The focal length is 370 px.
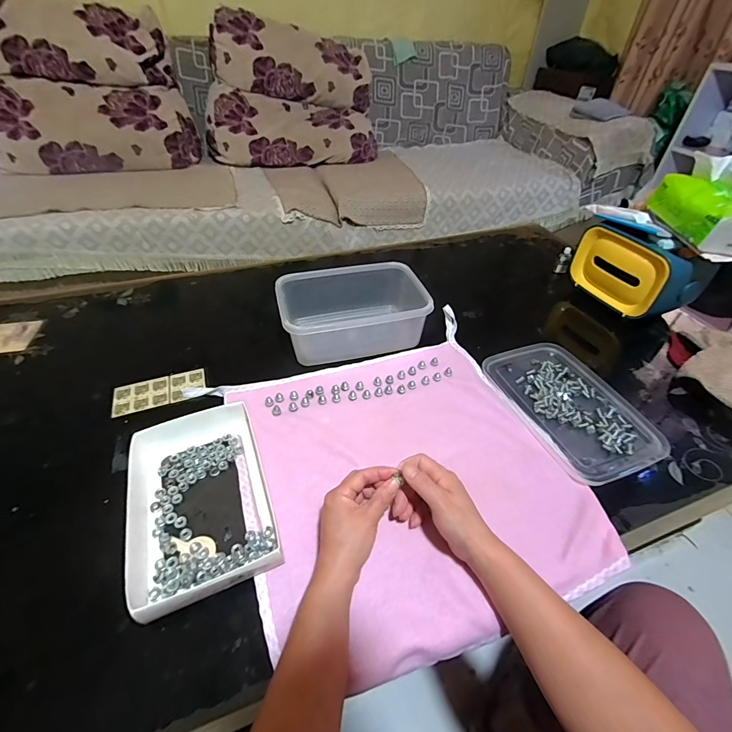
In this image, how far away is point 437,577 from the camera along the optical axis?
38.4cm

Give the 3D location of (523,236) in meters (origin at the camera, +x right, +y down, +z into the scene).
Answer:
(0.421, -0.345, 0.975)

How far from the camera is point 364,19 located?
1.76m

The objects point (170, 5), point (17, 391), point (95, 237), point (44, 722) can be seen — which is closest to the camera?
point (44, 722)

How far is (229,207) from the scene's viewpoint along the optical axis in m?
1.16

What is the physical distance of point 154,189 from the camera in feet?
3.87

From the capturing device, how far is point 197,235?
115.2 centimetres

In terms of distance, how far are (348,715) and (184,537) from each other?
58.7cm

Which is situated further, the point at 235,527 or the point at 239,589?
the point at 235,527

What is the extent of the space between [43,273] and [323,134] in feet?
3.58

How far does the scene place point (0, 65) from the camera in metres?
1.13

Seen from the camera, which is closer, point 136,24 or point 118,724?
point 118,724

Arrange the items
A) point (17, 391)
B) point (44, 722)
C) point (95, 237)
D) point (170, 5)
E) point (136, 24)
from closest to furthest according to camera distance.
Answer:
1. point (44, 722)
2. point (17, 391)
3. point (95, 237)
4. point (136, 24)
5. point (170, 5)

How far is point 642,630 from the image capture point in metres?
0.37

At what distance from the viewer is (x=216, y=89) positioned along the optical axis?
1.46 meters

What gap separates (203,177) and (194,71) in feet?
1.94

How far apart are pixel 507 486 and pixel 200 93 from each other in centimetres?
188.3

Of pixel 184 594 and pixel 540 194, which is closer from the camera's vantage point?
pixel 184 594

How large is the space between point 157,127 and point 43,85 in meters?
0.32

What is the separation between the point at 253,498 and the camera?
440 millimetres

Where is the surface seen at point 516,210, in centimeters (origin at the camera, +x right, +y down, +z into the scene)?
(64.3, -66.3, 155.3)

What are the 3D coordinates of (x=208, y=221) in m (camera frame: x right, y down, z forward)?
(-0.486, -0.446, 1.142)

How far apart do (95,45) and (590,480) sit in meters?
1.80
